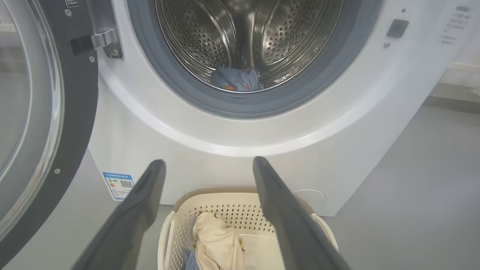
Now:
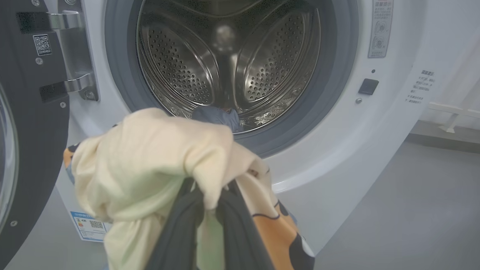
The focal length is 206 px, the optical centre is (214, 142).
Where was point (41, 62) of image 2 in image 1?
[69, 14]
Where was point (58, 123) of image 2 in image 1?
[88, 77]
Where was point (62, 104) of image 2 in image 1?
[91, 59]
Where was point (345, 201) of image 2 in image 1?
[369, 155]
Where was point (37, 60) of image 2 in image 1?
[66, 12]
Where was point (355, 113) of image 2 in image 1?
[383, 59]
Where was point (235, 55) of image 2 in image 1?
[252, 14]
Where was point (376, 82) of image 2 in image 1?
[406, 22]
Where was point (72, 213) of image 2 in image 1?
[104, 174]
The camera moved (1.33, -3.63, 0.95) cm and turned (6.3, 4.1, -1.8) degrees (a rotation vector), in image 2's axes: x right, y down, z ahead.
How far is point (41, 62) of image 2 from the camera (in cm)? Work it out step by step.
Same point in image 1: (69, 14)
Lens distortion: too large to triangulate
Estimated depth ≈ 20.5 cm
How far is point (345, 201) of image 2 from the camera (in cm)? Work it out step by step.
Same point in image 1: (369, 155)
Lens distortion: small
Corrected for the turn = (369, 155) rotated by (-6.3, -4.1, 1.8) degrees = (348, 181)
Shift in y = 181 - 201 = -20 px
Pixels from centre = 181 - 142 = 39 px
Depth = (focal length × move down - pixels from centre × move ahead) / shift = (206 × (-3.63) - 39 × 0.95) / (-20) = (-747.78 - 37.05) / (-20) = -784.83 / (-20) = 39.2 cm
